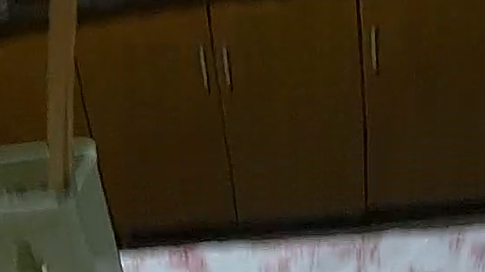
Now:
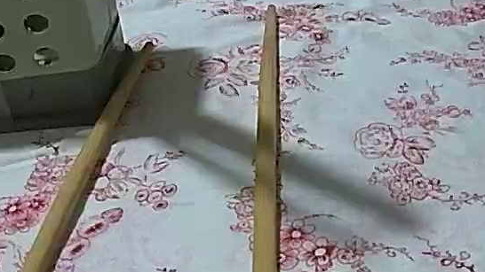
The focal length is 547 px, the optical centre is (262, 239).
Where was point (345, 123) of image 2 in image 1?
out of view
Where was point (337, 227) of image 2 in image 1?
out of view
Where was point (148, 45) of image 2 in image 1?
out of view
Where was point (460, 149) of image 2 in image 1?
out of view
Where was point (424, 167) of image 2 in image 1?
out of view
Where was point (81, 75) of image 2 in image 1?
out of view
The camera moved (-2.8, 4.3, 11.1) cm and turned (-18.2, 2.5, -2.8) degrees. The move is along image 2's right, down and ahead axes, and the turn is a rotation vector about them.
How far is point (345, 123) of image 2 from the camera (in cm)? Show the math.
Same point in image 1: out of view, so can't triangulate
Estimated depth: about 19.7 cm
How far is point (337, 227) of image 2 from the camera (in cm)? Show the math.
Same point in image 1: out of view, so can't triangulate
Estimated depth: about 16.3 cm
